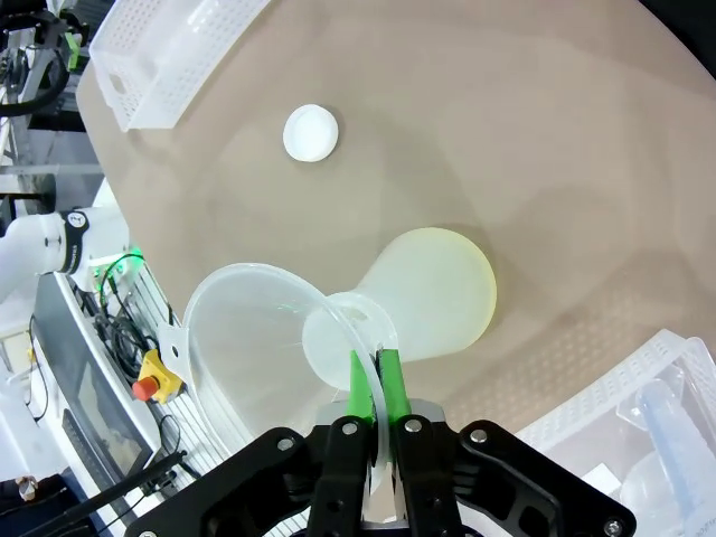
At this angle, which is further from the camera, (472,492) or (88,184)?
(88,184)

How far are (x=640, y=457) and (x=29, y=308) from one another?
3.08 m

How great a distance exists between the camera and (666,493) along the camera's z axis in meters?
0.26

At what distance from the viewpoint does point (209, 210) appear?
0.44 metres

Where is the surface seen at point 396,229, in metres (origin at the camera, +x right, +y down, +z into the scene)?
(0.031, -0.039, 0.345)

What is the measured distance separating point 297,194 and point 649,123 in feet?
1.05

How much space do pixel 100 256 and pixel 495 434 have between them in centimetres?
77.9

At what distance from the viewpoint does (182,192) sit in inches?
17.85

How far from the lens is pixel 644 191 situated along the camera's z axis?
25.3cm

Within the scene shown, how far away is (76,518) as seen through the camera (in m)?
0.44

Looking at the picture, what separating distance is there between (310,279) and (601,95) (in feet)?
1.00

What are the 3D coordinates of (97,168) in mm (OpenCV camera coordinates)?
(-1410, -575, 1818)

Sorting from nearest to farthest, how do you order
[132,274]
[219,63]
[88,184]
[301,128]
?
[301,128] → [219,63] → [132,274] → [88,184]

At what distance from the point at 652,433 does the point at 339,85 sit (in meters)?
0.38

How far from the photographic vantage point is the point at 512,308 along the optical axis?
0.31 m

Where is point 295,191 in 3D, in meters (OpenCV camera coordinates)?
(-0.062, -0.080, 0.383)

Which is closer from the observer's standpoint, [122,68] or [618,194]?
[618,194]

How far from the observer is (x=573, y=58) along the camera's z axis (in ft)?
0.85

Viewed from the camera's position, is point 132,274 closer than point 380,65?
No

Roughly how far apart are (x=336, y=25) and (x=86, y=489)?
4.649 ft

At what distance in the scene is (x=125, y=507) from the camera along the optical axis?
871 mm

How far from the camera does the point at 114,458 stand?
31.76 inches

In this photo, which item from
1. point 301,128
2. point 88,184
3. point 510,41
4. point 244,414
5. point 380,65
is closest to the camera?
point 244,414
